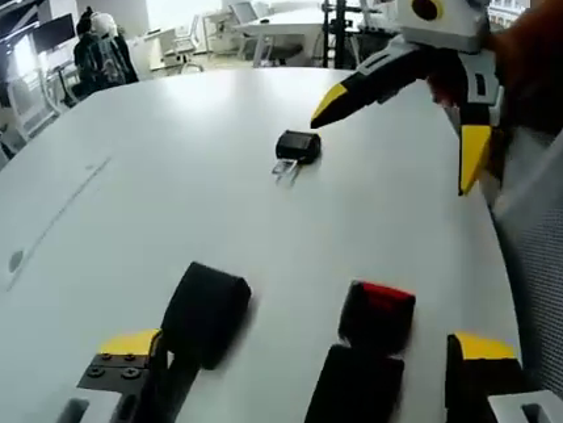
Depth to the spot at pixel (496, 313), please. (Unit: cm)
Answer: Close to 17.5 cm.
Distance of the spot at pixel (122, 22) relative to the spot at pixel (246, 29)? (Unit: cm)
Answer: Close to 412.6 cm.
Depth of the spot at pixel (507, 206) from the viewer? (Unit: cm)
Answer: Maybe 24.0 cm.
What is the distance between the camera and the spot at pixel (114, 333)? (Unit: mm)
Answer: That's 200 mm.
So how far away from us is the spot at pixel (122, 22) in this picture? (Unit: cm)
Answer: About 384.8 cm.
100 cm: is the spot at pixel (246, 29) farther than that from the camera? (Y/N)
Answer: Y
